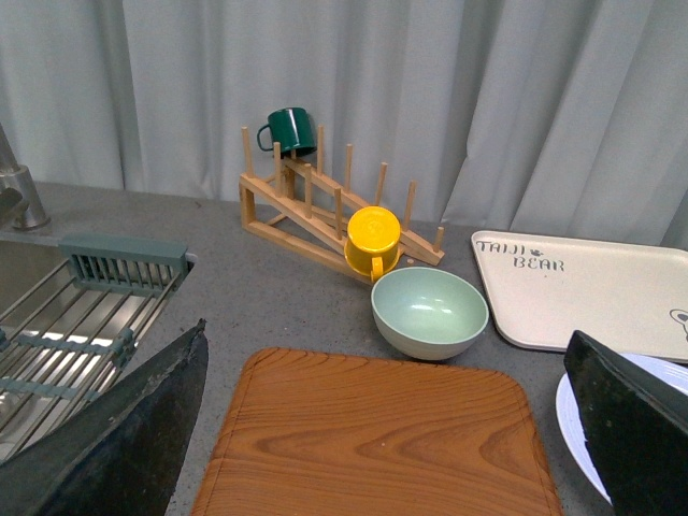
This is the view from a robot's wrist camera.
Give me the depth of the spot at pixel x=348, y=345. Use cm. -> 52.4 cm
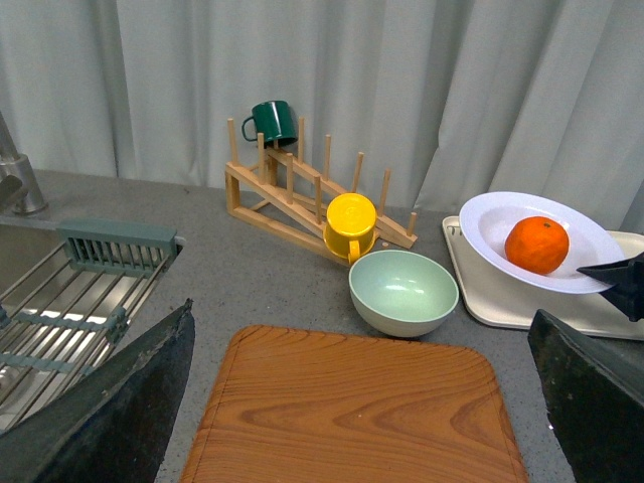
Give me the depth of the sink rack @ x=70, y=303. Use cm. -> 60.5 cm
